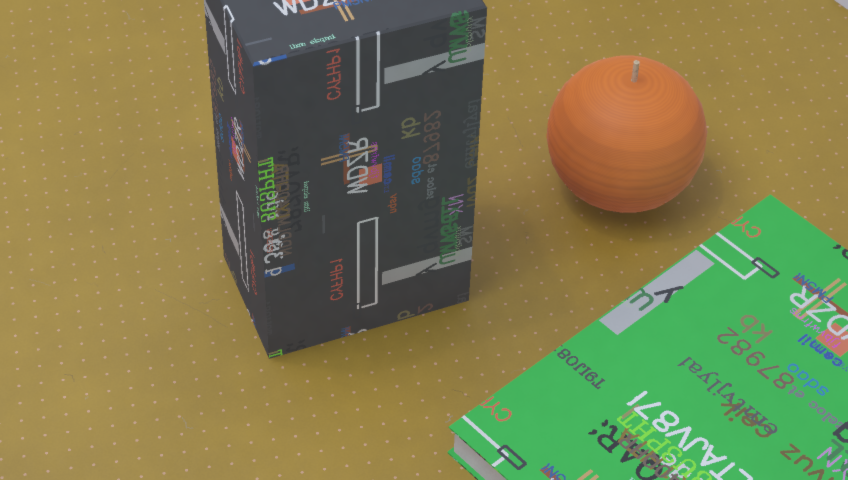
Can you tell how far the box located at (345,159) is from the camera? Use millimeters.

720

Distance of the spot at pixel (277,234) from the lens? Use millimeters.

736

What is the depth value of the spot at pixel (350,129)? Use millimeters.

710

